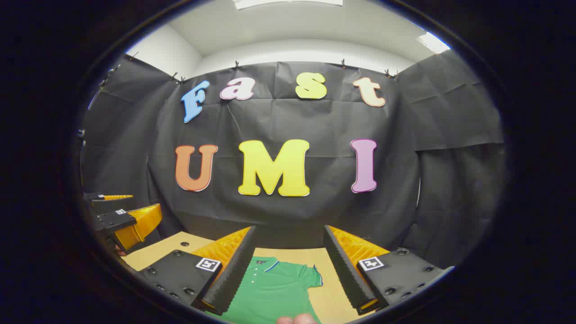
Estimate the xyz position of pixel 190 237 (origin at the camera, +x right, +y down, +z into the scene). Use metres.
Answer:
(-0.584, 0.487, 0.612)

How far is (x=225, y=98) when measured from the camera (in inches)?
29.82

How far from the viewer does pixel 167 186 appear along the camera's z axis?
0.665m

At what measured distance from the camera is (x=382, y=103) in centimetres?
74.4

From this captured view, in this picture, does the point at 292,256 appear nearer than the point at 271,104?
Yes

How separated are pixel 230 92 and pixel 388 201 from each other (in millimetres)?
1211

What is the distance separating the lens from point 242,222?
0.667 m

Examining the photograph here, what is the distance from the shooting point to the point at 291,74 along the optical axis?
31.87 inches

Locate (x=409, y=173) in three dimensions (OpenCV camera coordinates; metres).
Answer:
(0.737, 0.056, 0.654)

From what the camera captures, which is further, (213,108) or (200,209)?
(213,108)

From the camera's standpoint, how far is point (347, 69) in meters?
0.811

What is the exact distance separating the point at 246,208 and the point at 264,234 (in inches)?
7.25

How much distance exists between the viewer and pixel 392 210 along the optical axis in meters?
0.638

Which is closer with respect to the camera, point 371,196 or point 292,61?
point 371,196

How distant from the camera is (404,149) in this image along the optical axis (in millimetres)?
678

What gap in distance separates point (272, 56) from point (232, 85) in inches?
19.05

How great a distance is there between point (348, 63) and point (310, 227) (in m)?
1.392
